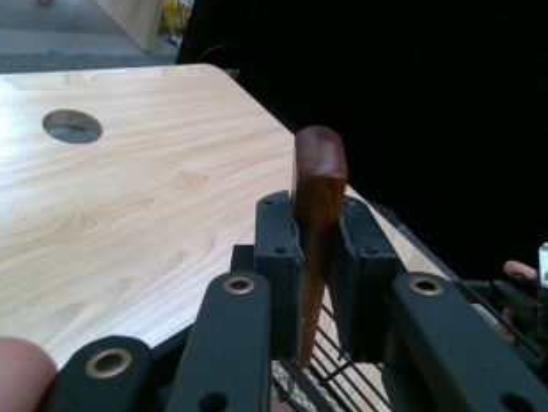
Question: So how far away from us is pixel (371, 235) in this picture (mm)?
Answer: approx. 84mm

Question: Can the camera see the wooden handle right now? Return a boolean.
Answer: true

